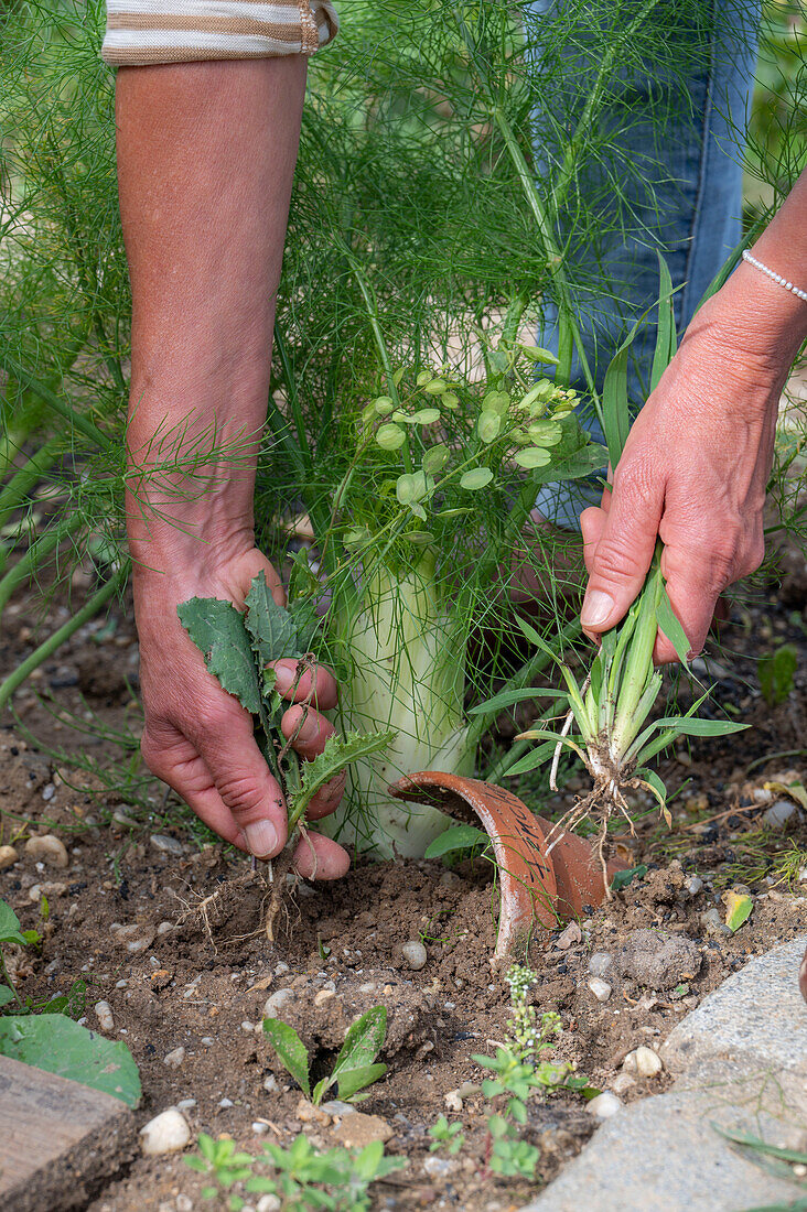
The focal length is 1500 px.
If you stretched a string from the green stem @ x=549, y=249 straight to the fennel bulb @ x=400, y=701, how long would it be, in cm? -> 23.0 cm
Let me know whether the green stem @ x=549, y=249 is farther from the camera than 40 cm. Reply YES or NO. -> YES
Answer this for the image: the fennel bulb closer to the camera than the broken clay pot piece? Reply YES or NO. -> NO
